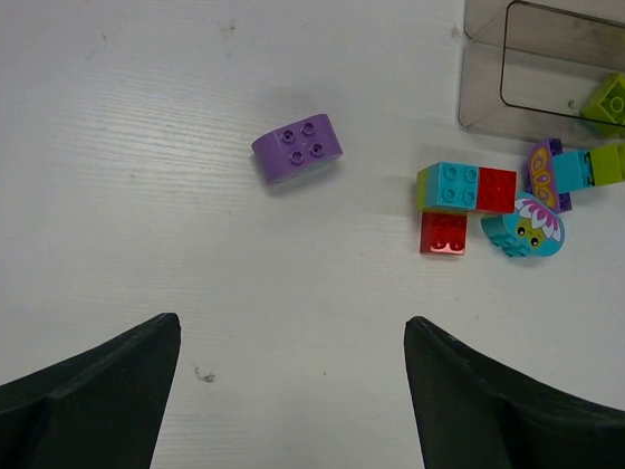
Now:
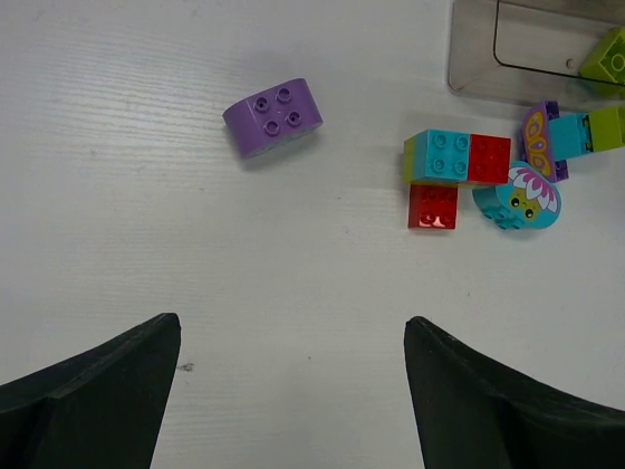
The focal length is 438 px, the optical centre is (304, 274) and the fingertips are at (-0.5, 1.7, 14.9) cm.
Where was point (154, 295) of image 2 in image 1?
[180, 309]
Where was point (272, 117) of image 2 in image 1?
[297, 148]
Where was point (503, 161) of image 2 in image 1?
[510, 192]
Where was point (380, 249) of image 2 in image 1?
[392, 272]
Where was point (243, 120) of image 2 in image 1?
[270, 149]
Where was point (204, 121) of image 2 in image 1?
[234, 150]
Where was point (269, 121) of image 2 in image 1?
[294, 151]
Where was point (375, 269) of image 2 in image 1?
[388, 291]
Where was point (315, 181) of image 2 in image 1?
[334, 207]
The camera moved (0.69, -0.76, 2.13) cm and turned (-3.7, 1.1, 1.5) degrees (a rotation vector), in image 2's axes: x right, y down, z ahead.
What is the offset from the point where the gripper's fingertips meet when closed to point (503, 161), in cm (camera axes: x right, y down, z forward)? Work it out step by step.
Same point in image 1: (510, 192)
Lens distortion: small
Without the rotation = (510, 192) rotated by (3.7, -1.1, -1.5) degrees = (500, 158)
Shift in x = 500 - 503 = -3 px, too small to triangulate
Estimated depth ≈ 30.0 cm
Right of the camera ≈ 13.8 cm
Down from the camera ≈ -7.9 cm
Offset = (right, down, depth) - fingertips = (13.8, -7.9, 30.0) - (-0.5, 1.7, 14.9) = (14.3, -9.6, 15.1) cm
Is that point where the fingertips would close? no
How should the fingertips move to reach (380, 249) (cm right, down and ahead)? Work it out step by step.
Same point in image 1: (392, 272)
Lens distortion: small
Without the rotation = (392, 272) rotated by (3.7, -1.1, -1.5) degrees = (383, 242)
Shift in y = 242 - 249 = -7 px, too small to triangulate
Estimated depth ≈ 34.6 cm
Right of the camera = (x - centre x) * depth / focal length = (380 - 304) * 34.6 / 438 = 6.0 cm
Down from the camera = (y - centre y) * depth / focal length = (249 - 274) * 34.6 / 438 = -2.0 cm
Offset = (right, down, depth) - fingertips = (6.0, -2.0, 34.6) - (-0.5, 1.7, 14.9) = (6.5, -3.7, 19.7) cm
Is that point where the fingertips would close? no
